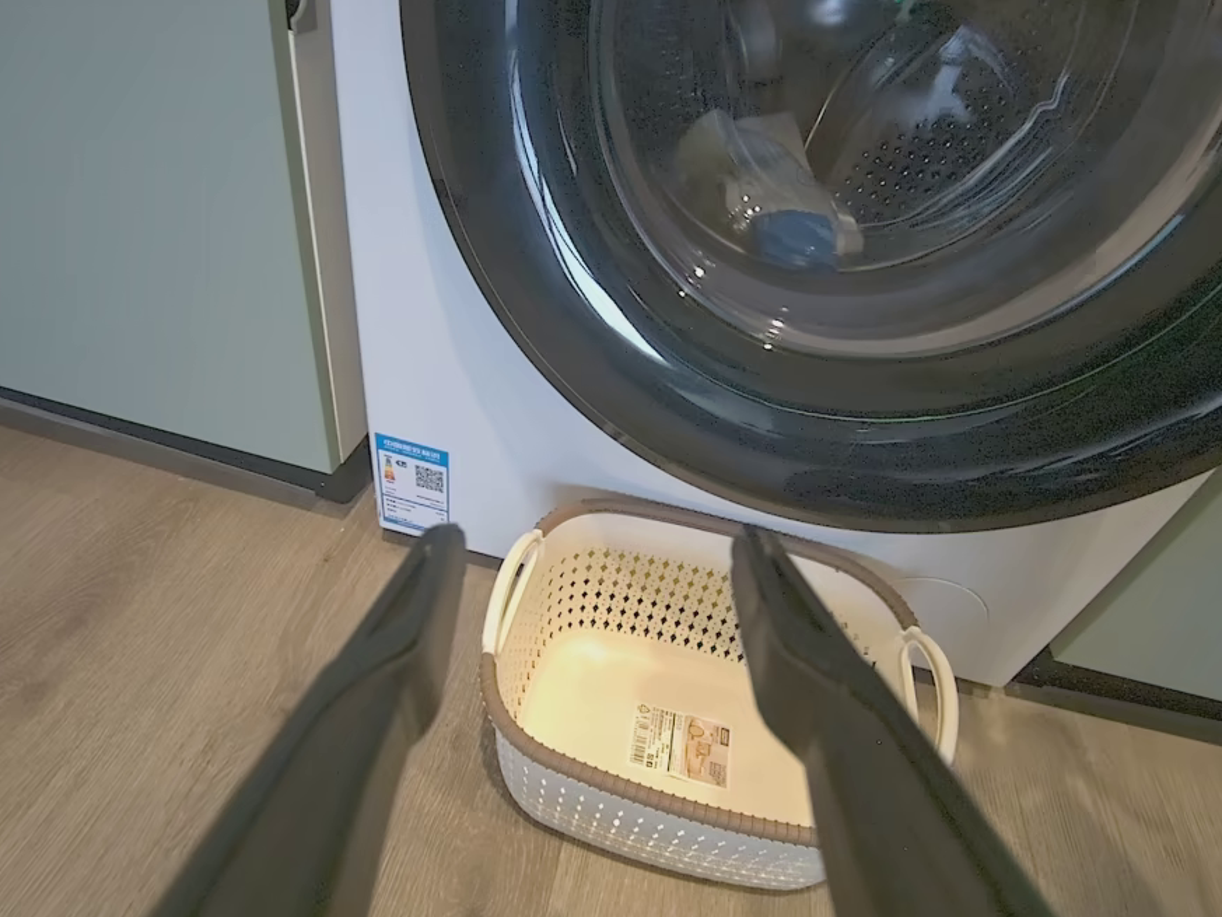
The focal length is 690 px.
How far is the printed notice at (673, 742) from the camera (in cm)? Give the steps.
Actual size ~ 7.7 cm
Opposite edges: (633, 733), (728, 756)
Size in the image = sqrt((728 - 633)**2 + (756 - 733)**2) = 98 px
Distance from the camera = focal length * actual size / size in the image = 690 * 7.7 / 98 = 54.2 cm
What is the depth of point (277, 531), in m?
0.687
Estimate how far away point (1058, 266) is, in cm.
36.5
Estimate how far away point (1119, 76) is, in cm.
31.8
